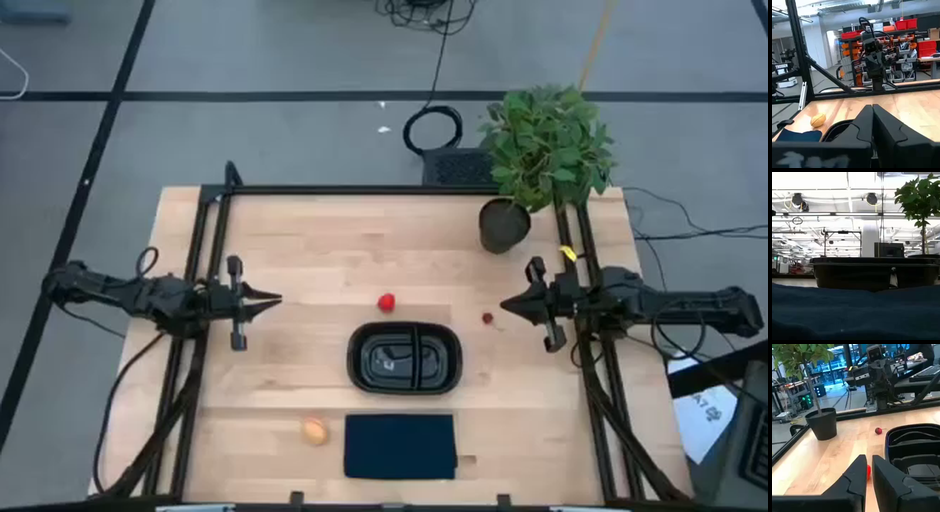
- Lateral shift needed to align the end effector with the tupperware at (929, 456)?
- 16.6 centimeters to the right to line up with the tupperware at (929, 456).
